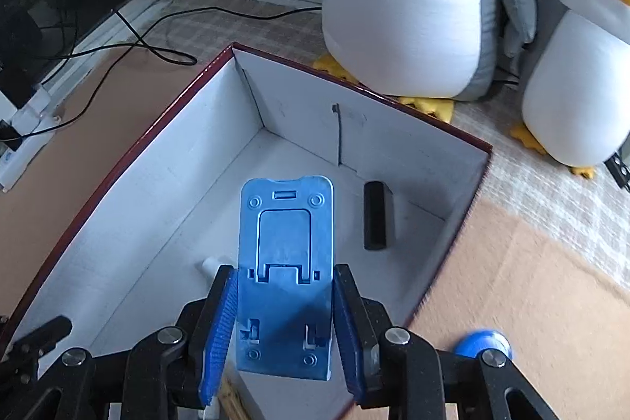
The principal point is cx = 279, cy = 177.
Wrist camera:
From the gripper camera's point of view, where exactly is the blue disc? Please answer with x, y, z in millimetres using the axes x right, y down, z forward.
(139, 106, 177)
